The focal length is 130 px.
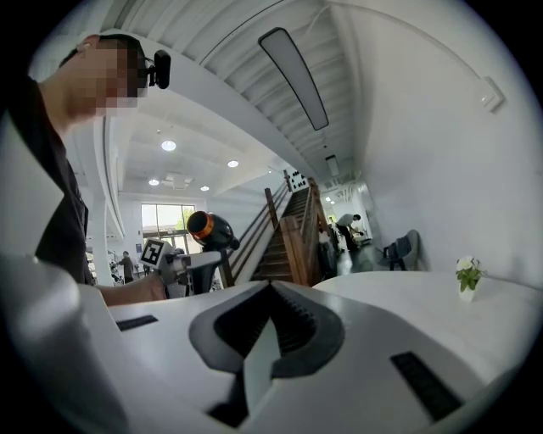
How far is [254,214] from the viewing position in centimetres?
334.8

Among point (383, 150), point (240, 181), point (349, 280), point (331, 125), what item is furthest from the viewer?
point (240, 181)

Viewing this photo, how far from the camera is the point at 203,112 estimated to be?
3.25 meters

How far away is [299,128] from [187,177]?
637.9 cm

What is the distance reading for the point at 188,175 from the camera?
19.086 feet

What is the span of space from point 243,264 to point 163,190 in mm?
6737

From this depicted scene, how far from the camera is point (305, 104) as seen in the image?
39.13 inches

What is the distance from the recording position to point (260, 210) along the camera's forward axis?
11.833 ft

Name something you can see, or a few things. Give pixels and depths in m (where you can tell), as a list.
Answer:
- hair dryer (210, 228): 0.252 m
- table (399, 292)

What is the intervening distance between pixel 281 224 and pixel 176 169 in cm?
650.6

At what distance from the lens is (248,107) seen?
3.875 feet

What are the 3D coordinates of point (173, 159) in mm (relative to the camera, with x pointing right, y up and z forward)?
(-4368, 2487, 4484)

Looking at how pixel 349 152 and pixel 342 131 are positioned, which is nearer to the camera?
pixel 342 131

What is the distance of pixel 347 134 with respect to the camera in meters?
2.06

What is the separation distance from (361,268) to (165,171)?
8305mm

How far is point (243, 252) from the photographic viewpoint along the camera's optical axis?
2553 mm

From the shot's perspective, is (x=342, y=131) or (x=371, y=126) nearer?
(x=371, y=126)

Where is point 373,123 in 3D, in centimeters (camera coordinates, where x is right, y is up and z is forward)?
(115.6, 107.8, 104.9)
